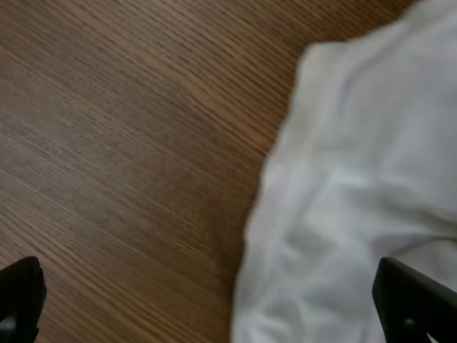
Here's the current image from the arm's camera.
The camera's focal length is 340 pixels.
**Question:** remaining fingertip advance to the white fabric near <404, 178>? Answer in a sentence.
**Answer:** The axial distance from the jaws to the white fabric near <404, 178> is 6.9 cm.

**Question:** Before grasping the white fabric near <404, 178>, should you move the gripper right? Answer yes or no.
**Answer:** Yes

